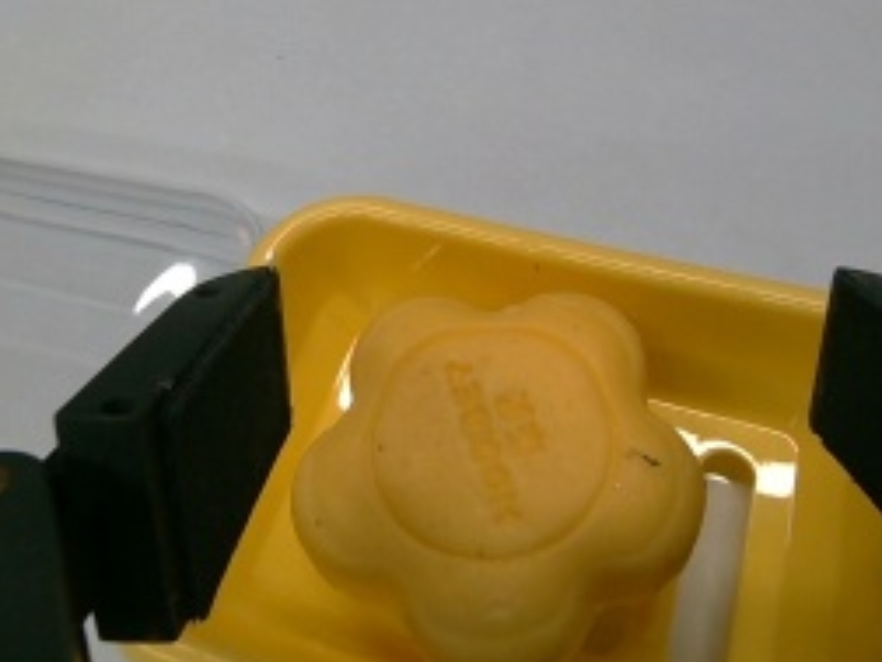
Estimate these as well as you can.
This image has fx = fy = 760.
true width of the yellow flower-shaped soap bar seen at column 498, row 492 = 6cm.
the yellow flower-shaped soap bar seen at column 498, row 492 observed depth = 11cm.
